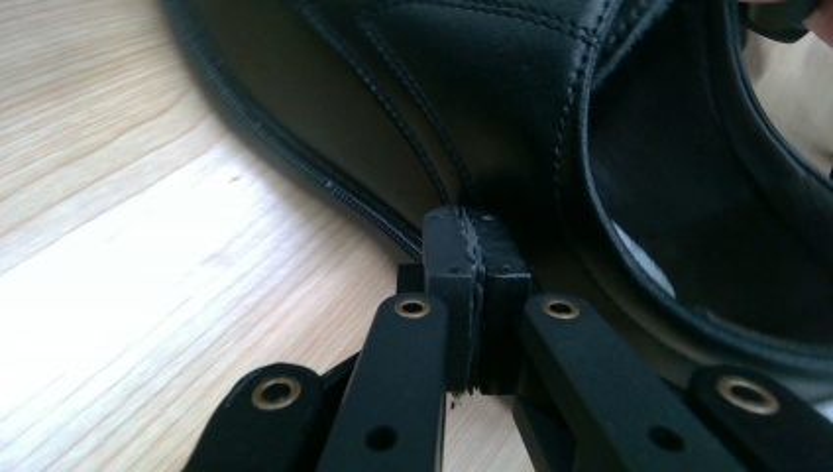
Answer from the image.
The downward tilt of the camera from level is 62 deg.
